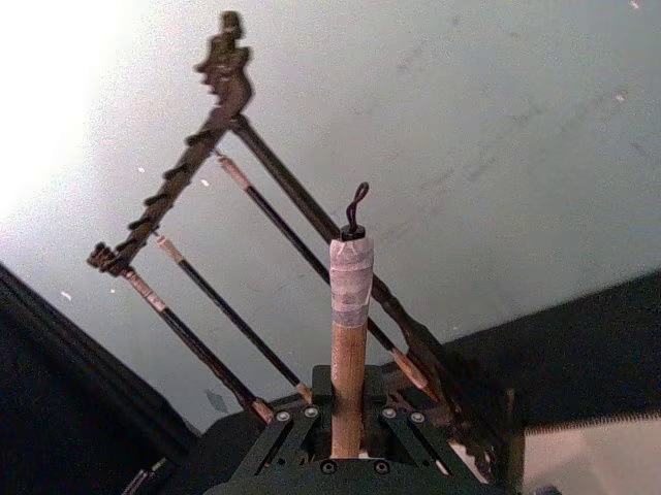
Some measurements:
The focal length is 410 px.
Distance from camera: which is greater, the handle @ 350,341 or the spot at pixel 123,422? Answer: The spot at pixel 123,422 is the farther one.
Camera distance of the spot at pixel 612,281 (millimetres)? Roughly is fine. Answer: It's roughly 388 mm from the lens.
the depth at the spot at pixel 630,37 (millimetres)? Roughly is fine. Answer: Roughly 291 mm.
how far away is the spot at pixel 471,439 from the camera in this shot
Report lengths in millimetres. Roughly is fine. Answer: Its depth is about 286 mm.
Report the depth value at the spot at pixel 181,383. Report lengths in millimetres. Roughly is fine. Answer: Depth: 933 mm.
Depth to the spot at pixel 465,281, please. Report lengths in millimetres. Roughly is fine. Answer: It's roughly 461 mm from the lens.
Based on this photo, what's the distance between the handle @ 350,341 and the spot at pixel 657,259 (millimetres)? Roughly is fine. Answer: They're about 362 mm apart.
